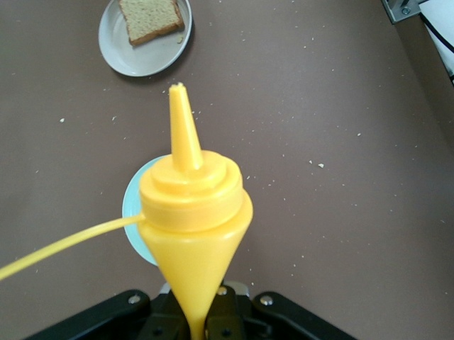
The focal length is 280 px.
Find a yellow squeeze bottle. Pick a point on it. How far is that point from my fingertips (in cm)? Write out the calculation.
Where the fingertips would meet: at (210, 271), depth ≈ 16.4 cm
Yellow squeeze bottle: at (196, 202), depth ≈ 9.3 cm
Ahead = object depth - fingertip depth = 9.3 - 16.4 = -7.1 cm
Right of the fingertips ≈ 0.0 cm
Down from the fingertips ≈ -4.9 cm
Straight-line distance = √(ahead² + right² + down²) = √((-7.1)² + 0.0² + (-4.9)²) = 8.6 cm
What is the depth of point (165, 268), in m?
0.102
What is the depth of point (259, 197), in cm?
47.0
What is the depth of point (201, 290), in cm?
10.6
